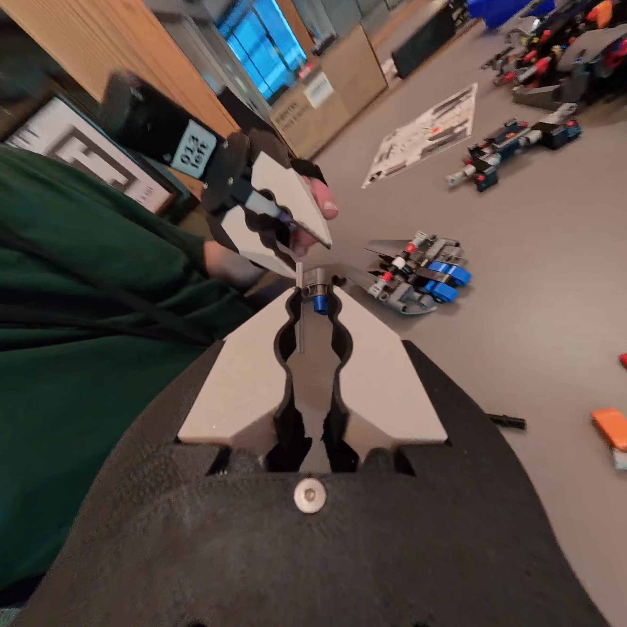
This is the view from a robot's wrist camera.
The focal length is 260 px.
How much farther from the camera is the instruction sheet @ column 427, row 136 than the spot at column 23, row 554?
0.220 m
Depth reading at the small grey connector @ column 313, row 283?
0.150 m
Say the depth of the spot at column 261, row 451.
0.072 m
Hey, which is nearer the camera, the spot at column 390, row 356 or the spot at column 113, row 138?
the spot at column 390, row 356
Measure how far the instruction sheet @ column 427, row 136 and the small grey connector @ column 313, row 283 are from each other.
0.375 m
